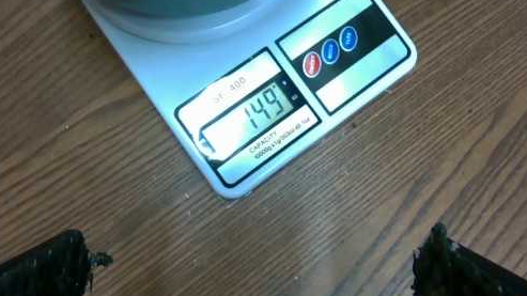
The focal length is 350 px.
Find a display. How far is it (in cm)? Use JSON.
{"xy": [254, 114], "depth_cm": 20.3}
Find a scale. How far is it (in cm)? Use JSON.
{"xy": [257, 73], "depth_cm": 20.6}
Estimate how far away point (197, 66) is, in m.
0.205
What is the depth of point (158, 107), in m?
0.202
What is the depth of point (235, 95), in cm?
20.3
